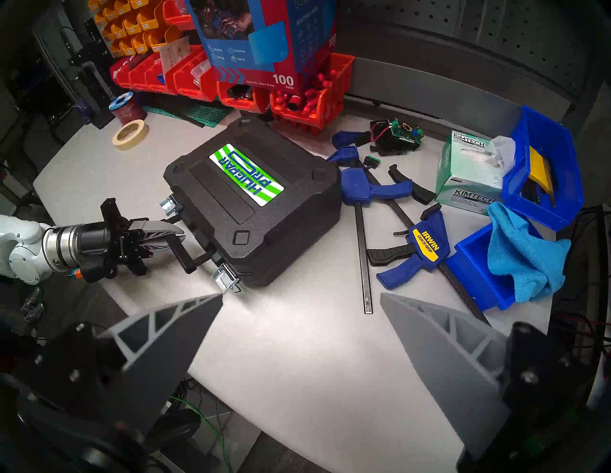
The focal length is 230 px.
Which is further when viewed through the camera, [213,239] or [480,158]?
[480,158]

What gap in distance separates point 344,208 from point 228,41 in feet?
1.12

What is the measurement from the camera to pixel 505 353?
2.04 inches

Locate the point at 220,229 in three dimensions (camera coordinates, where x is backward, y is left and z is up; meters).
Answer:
(-0.313, 0.111, 0.006)

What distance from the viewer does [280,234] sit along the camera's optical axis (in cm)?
30.8

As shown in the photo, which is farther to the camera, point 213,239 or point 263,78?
point 263,78

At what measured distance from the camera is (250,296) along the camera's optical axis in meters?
0.38

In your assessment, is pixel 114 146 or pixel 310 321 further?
pixel 114 146

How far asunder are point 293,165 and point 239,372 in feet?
1.06

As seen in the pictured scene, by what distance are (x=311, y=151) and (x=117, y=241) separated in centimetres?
41.2

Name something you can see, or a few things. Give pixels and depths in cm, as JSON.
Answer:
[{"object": "KIMTECH box", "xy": [470, 171], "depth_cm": 35.3}, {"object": "tool box", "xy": [254, 204], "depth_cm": 32.6}]

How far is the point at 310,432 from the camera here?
0.28 meters

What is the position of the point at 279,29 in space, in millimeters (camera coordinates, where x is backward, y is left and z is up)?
(-283, 31, 283)

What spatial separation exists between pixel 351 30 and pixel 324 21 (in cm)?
7.5

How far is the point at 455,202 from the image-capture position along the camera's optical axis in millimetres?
398

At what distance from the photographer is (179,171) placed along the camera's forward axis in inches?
14.90

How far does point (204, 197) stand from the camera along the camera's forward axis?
34.3cm

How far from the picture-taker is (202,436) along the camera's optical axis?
0.86 meters
